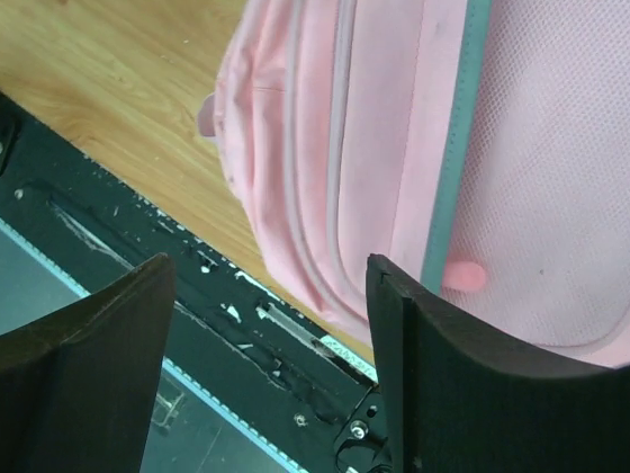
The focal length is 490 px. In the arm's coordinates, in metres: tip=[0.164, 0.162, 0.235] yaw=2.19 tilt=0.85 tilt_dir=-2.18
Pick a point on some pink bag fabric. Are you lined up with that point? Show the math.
Pink bag fabric: pixel (626, 64)
Where the gripper would land if lowered straight down: (351, 223)
Gap right in the image: about 0.118 m
Gap up in the image: about 0.072 m
Image right, in the arm's axes = (cos(yaw), sin(yaw)) = (cos(2.19), sin(2.19)) = (-0.580, 0.814)
Image up, in the arm's axes = (-sin(yaw), cos(yaw)) = (-0.814, -0.580)
Move = gap right * image right + gap up * image up = 0.118 * (-0.580, 0.814) + 0.072 * (-0.814, -0.580) = (-0.127, 0.054) m
New position = tip + move = (0.164, 0.162) + (-0.127, 0.054) = (0.037, 0.216) m
Distance to move = sqrt((-0.127)^2 + 0.054^2) = 0.138 m
Lined up (within 0.02 m)? 0.138 >= 0.02, so no
